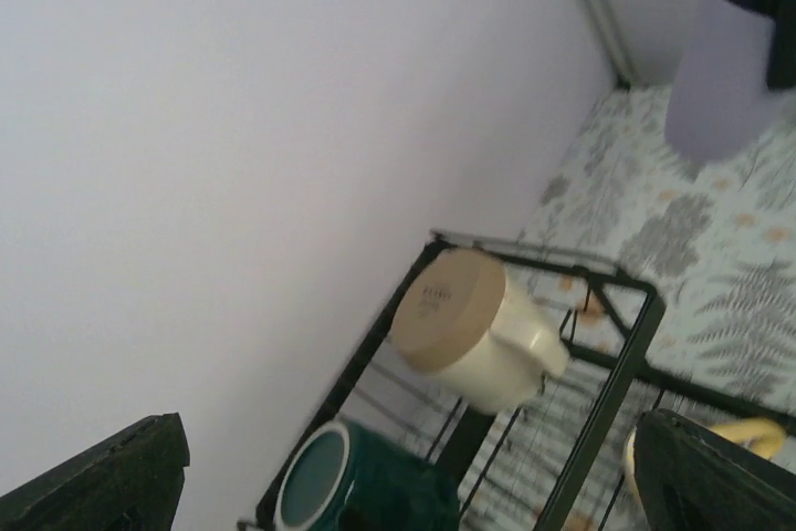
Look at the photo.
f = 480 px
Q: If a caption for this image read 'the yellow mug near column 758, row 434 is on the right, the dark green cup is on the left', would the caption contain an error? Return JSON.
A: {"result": "no"}
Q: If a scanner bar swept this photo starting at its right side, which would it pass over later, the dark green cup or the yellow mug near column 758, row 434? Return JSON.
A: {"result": "the dark green cup"}
